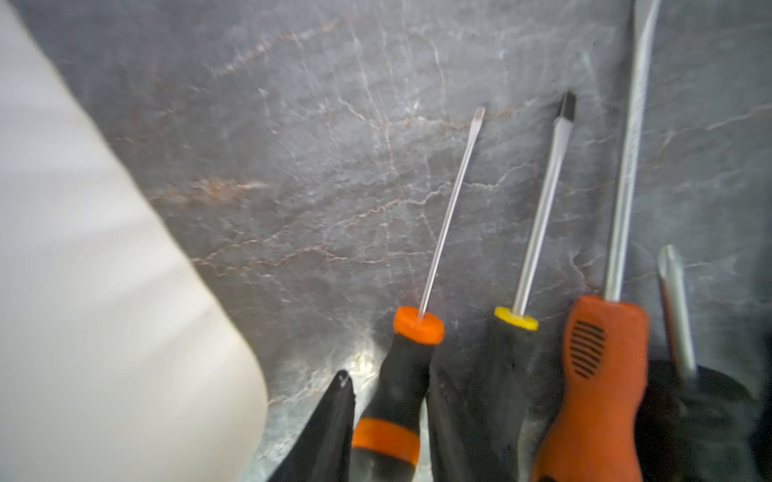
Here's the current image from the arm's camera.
lateral/vertical alignment correction for the screwdriver located at [384, 440]
Report lengths in centimetres. Answer: Left 0.1 centimeters, then down 0.9 centimeters.
